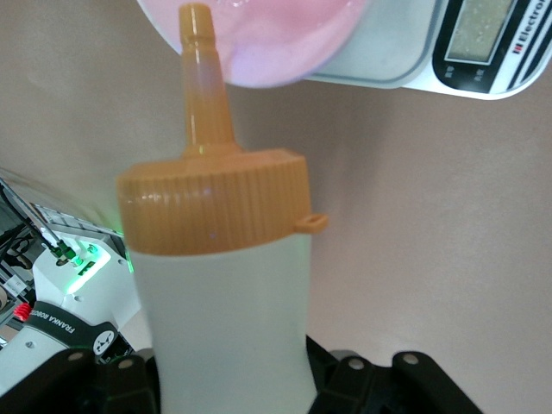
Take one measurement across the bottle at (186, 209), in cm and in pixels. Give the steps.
Physical size ≈ 5.6 cm
Edges: (120, 209), (310, 209)
Apparent size = 310 − 120 = 190 px
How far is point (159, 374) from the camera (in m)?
0.110
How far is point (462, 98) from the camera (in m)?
0.196
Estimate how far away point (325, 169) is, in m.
0.270
